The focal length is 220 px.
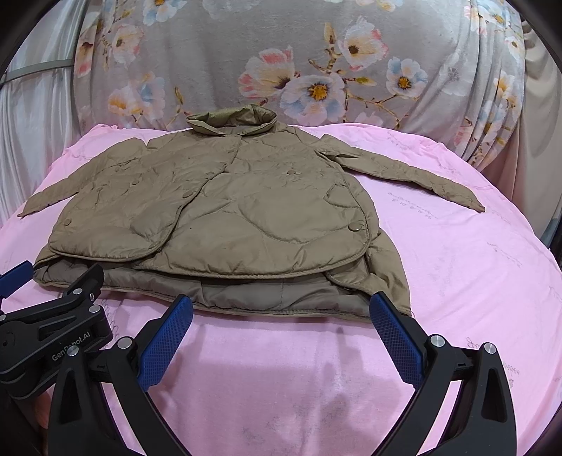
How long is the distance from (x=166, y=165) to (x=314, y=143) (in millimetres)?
323

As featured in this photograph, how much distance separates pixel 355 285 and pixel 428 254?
0.15m

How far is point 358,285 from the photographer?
157 millimetres

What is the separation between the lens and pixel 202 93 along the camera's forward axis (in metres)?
0.58

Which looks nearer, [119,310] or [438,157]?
[119,310]

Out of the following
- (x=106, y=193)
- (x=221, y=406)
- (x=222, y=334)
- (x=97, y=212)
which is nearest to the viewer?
(x=221, y=406)

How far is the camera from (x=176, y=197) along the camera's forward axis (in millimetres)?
235

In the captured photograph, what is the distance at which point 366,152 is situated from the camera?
1.615ft

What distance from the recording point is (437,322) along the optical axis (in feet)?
0.51

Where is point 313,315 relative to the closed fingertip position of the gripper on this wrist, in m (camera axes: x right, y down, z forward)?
(0.021, 0.021, 0.019)

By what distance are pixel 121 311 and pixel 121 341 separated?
12.3cm

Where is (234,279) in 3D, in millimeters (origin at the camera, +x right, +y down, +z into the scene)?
(-36, 33, 159)

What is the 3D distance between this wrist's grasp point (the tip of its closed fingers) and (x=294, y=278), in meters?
0.04

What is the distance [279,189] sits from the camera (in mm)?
248

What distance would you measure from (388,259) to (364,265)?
24mm

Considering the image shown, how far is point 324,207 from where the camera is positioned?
23.0 cm

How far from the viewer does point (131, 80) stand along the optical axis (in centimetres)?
48.2

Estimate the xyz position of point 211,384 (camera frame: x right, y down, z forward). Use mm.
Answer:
(-47, 100, 116)

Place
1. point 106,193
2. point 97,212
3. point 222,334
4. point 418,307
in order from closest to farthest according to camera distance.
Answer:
point 222,334, point 418,307, point 97,212, point 106,193

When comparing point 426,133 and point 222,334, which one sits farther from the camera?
point 426,133

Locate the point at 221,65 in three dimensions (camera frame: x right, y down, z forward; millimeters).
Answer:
(-191, -536, 508)

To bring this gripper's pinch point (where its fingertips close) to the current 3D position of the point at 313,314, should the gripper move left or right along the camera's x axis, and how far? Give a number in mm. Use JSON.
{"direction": "right", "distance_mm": 21}

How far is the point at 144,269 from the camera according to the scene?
0.506 feet

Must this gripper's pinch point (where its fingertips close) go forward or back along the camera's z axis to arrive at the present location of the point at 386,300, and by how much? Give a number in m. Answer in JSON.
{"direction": "back", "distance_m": 0.033}

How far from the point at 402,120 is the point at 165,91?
85.4 centimetres

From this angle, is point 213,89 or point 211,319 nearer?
point 211,319

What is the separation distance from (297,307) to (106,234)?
0.20 meters
